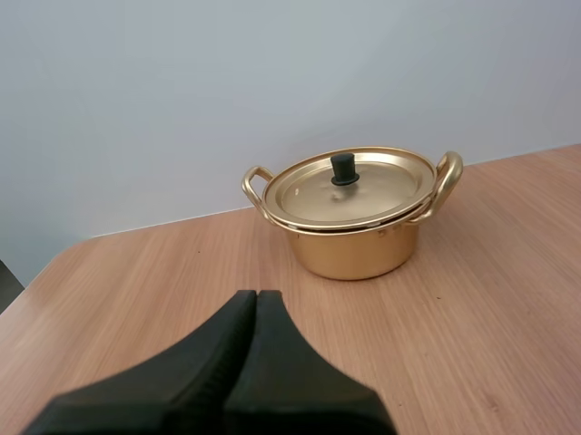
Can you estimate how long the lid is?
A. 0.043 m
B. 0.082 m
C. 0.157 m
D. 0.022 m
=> C.
